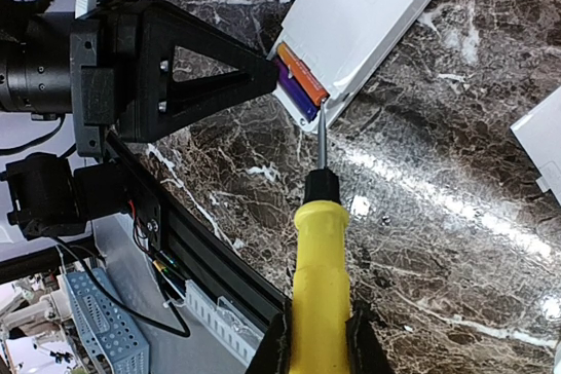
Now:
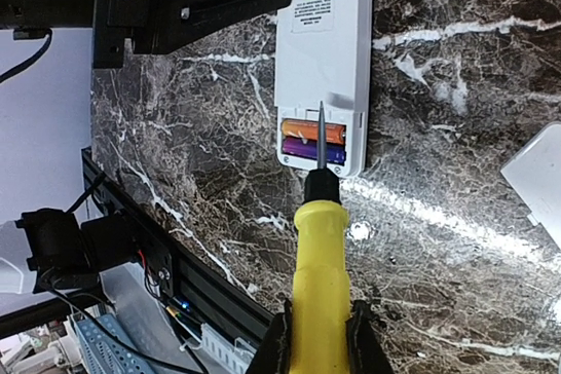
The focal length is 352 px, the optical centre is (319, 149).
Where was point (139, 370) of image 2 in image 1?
[124, 326]
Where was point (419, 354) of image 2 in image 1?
[406, 328]
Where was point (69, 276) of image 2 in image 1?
[56, 225]
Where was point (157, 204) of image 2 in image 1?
[151, 153]
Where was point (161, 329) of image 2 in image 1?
[148, 285]
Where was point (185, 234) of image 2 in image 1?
[176, 185]
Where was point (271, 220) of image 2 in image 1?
[263, 170]
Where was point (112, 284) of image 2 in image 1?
[104, 237]
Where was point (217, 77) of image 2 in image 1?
[219, 20]
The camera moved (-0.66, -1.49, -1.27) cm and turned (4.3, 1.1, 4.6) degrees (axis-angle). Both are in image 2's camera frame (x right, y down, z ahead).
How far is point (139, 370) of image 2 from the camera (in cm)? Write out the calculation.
Same point in image 1: (124, 326)
Lens distortion: too large to triangulate
Estimated depth ≈ 47.2 cm
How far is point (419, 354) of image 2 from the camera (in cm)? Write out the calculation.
Same point in image 1: (406, 328)
Lens distortion: too large to triangulate
Estimated depth ≈ 18.7 cm
